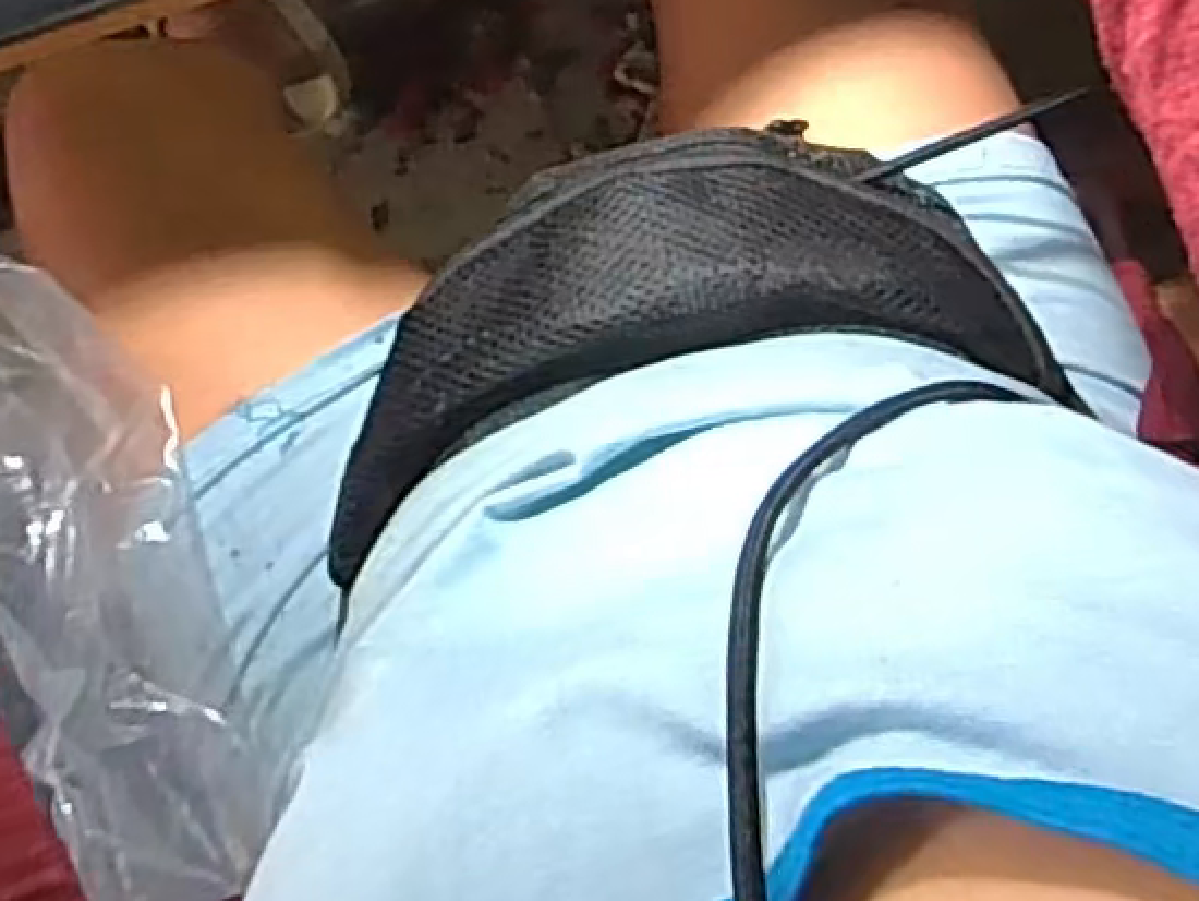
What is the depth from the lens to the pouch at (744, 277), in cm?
43.6
